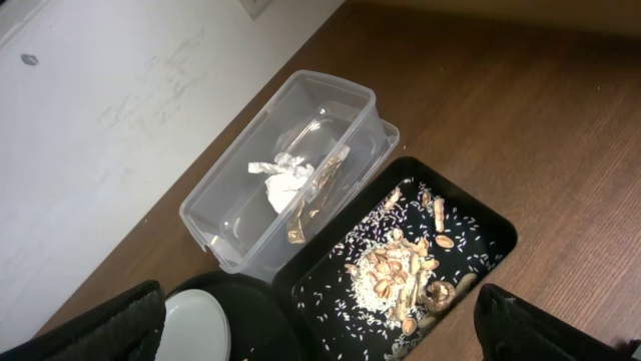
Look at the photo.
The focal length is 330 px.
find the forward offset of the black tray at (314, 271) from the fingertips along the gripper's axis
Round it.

0.30 metres.

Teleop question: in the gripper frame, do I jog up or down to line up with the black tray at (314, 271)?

Down.

